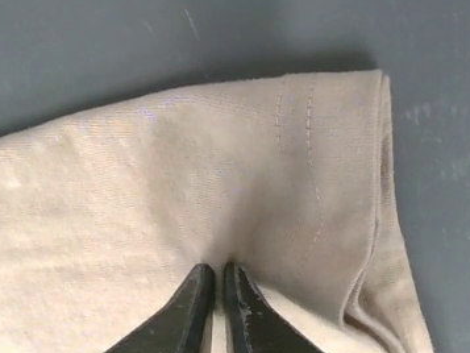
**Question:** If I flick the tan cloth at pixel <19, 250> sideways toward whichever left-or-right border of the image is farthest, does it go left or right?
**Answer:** Right.

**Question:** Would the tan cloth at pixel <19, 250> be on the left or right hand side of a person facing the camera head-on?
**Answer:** Right.

